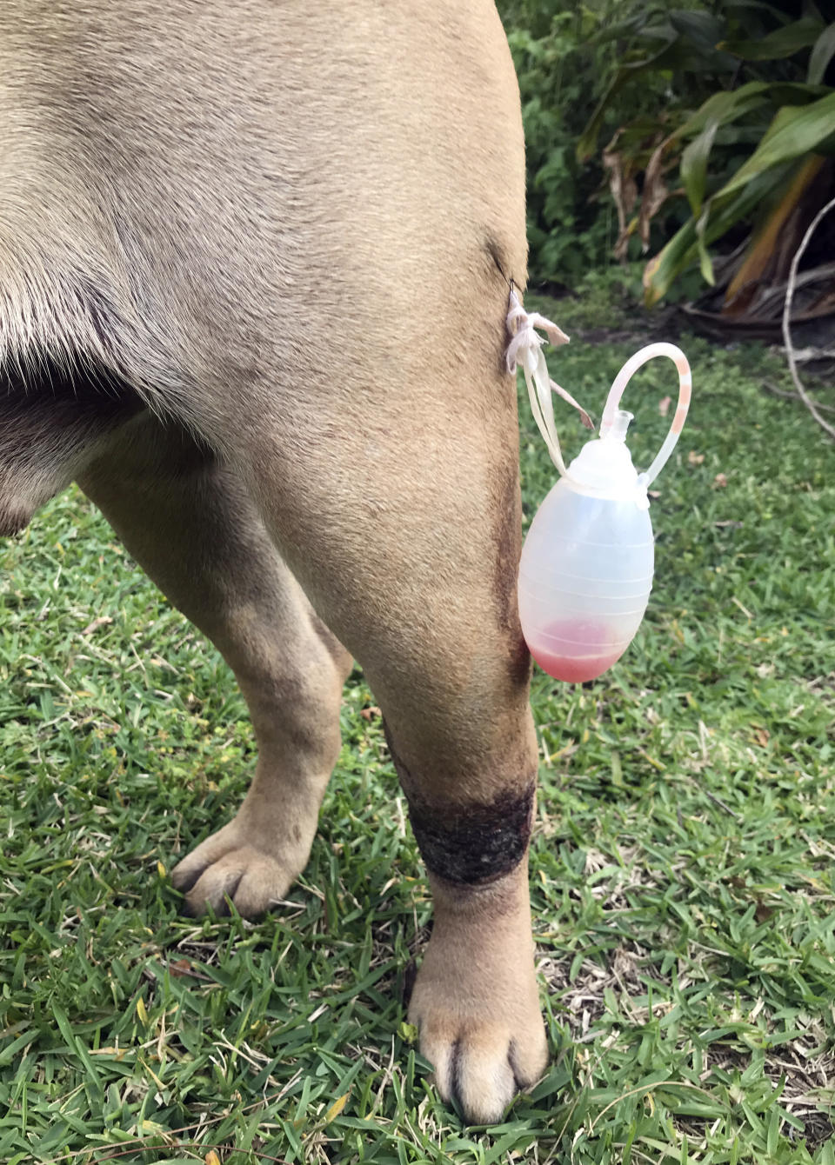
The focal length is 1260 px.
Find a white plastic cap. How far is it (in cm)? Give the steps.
Location: (605, 463)
Endpoints: (592, 495), (626, 413)
Apparent size = sqrt((626 - 592)**2 + (495 - 413)**2) = 89 px
Actual size ~ 3.9 cm
Depth = focal length * actual size / apparent size = 1260 * 3.9 / 89 = 55.2 cm
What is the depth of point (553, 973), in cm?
69.8
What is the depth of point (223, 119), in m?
0.45
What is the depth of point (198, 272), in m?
0.46
